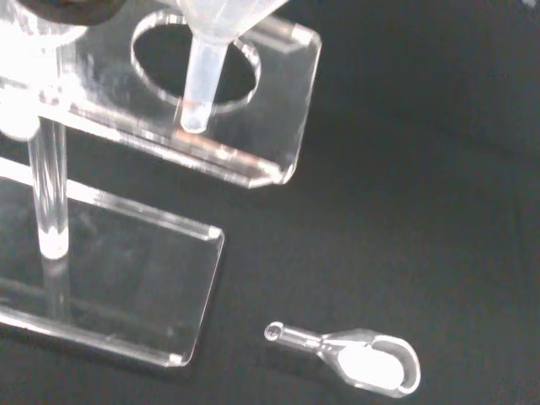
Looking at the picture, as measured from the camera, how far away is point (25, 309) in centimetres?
30.0

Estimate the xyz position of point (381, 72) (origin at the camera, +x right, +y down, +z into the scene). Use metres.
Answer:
(0.110, -0.131, 0.520)

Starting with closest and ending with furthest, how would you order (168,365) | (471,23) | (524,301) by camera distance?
(168,365) < (524,301) < (471,23)

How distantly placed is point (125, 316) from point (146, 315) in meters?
0.012

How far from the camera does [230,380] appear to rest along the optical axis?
12.42 inches

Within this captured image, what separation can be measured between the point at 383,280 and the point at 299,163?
0.115 m

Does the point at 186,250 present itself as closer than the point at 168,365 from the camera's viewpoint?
No

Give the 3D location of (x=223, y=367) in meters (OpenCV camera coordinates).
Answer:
(-0.030, 0.101, 0.318)

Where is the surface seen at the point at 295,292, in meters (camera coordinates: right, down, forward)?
(0.016, 0.063, 0.361)

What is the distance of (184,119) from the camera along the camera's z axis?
6.74 inches

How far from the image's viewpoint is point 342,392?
1.094ft

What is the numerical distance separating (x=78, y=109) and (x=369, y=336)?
0.245m

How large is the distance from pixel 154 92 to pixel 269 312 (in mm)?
210

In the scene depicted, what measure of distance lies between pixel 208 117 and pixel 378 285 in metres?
0.251

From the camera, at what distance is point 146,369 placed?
0.304 meters

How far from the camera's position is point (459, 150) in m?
0.495

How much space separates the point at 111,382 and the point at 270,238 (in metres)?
0.144

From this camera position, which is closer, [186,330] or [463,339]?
[186,330]

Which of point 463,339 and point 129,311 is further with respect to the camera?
point 463,339

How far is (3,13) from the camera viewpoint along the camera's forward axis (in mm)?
167

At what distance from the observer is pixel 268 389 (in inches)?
12.61

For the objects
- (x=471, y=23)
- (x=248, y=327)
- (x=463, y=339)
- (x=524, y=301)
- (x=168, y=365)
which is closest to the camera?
(x=168, y=365)

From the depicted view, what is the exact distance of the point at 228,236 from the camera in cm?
36.7
